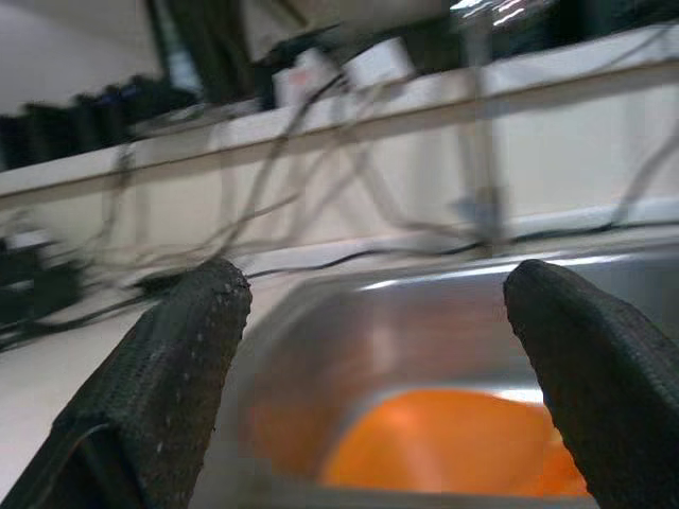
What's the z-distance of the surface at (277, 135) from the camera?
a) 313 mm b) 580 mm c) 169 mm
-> b
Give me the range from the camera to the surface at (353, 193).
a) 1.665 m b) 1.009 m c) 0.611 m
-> c
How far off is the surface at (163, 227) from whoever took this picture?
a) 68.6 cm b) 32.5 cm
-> a
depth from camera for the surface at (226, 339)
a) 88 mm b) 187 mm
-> a
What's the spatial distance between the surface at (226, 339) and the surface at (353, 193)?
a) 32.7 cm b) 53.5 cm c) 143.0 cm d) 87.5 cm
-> b
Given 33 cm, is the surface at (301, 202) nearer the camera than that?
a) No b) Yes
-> a
